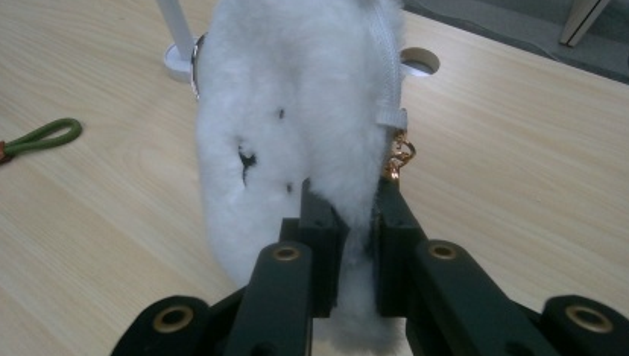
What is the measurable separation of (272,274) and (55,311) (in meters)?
0.273

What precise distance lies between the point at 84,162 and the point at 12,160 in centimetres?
7.0

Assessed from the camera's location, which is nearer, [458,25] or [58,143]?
[58,143]

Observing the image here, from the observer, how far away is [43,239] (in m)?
0.277

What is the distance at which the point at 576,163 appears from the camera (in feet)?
0.997

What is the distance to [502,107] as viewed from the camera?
13.42 inches

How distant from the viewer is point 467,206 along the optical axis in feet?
0.932

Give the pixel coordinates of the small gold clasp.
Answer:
[398,157]

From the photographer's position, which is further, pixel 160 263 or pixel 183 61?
pixel 183 61

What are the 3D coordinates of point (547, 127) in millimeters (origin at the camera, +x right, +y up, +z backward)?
(233, 51, -327)

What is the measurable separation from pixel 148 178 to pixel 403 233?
0.287 m

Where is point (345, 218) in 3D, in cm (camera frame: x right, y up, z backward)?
(0.8, -1.1, -8.9)

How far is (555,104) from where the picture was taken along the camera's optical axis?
34.2 cm

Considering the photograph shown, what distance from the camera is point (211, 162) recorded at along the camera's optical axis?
0.162 meters

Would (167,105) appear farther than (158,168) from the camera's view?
Yes

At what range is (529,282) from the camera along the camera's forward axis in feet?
0.821

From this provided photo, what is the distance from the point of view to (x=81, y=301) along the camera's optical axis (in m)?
0.251
